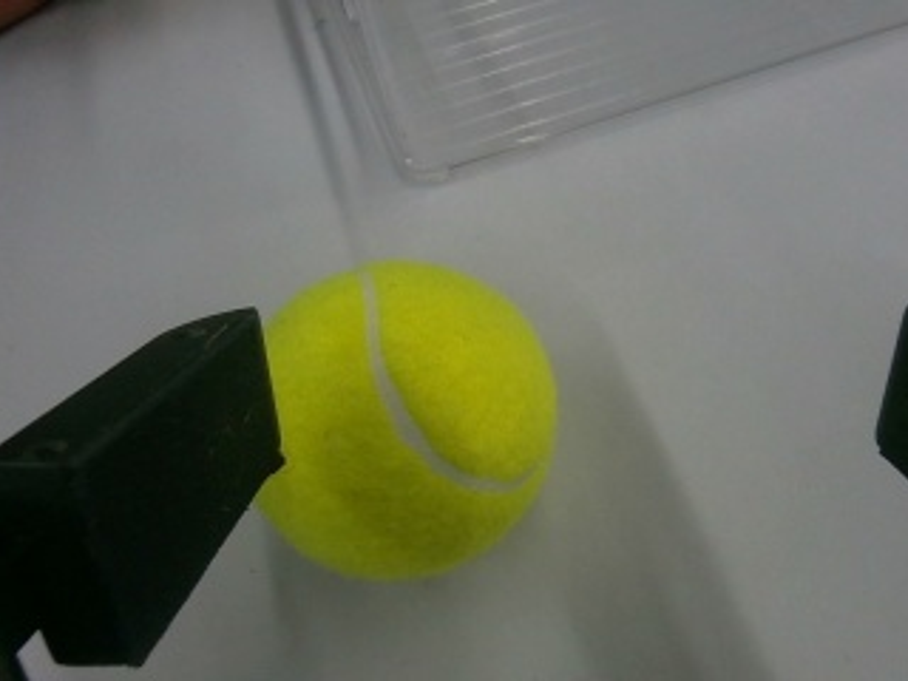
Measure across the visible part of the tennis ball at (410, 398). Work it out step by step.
Actual span ≈ 6.0 cm
Edge pixels: (401, 576), (417, 264)
Apparent span = √((417 - 401)² + (576 - 264)²) = 312 px
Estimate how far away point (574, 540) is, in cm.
15.3
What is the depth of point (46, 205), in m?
0.214
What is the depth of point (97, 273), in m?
0.199
